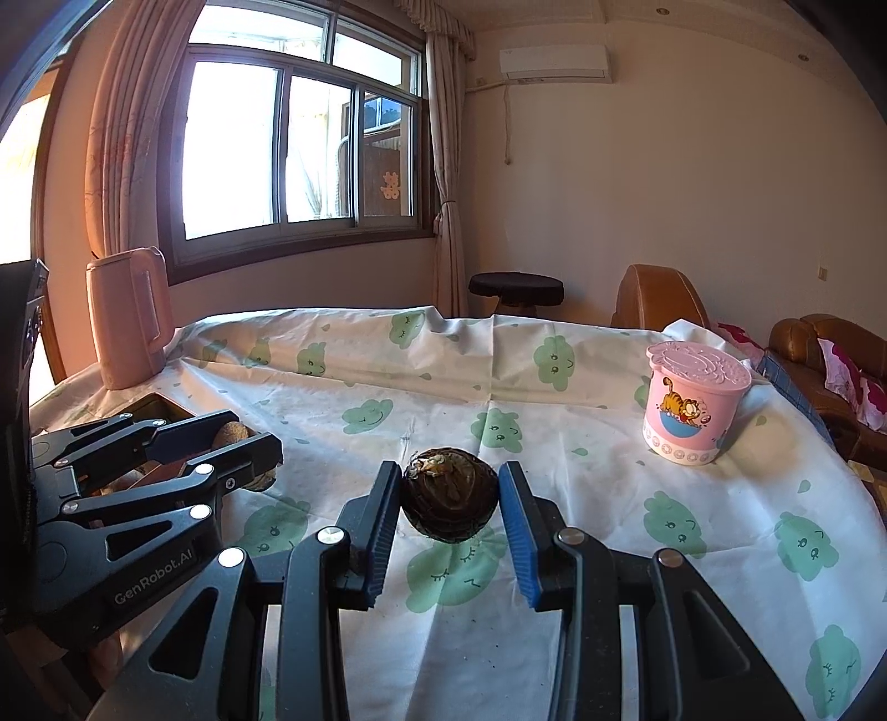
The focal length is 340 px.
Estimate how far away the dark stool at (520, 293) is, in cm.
205.8
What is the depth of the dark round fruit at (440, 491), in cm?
11.8
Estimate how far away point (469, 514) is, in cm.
10.8
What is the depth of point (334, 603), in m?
0.061
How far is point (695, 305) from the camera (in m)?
0.954
